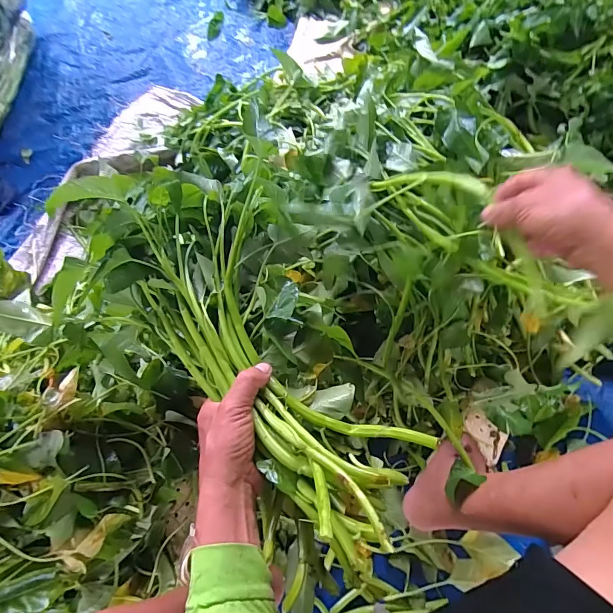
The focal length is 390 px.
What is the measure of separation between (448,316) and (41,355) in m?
0.691

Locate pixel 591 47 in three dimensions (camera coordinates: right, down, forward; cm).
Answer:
(68.2, -62.0, 94.5)

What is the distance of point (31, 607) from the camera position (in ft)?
1.579

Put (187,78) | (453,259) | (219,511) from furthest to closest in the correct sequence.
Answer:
(187,78)
(453,259)
(219,511)

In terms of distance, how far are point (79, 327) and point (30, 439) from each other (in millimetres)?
163

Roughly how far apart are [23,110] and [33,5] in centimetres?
55.1

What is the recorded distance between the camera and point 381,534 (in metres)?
0.323

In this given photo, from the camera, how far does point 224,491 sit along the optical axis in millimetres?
376

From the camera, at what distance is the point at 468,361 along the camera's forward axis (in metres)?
0.710

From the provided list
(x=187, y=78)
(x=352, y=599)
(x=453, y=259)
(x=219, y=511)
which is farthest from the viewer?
(x=187, y=78)

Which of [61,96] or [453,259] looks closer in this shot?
[453,259]

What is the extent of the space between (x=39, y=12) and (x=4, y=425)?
1594 millimetres

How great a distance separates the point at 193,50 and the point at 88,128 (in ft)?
1.387

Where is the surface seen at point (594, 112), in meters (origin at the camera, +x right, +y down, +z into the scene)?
(0.670, -0.453, 0.920)

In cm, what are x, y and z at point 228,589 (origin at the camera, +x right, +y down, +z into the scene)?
(-6.5, 23.7, 33.0)

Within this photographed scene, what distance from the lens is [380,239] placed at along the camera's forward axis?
667mm

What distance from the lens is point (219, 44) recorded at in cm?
126.0

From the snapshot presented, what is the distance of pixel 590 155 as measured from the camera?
2.327ft

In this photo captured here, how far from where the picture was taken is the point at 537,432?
747 millimetres

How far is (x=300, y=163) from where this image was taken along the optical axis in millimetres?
751

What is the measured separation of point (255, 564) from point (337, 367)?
0.396 m

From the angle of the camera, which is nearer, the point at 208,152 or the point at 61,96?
the point at 208,152

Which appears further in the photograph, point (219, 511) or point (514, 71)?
point (514, 71)
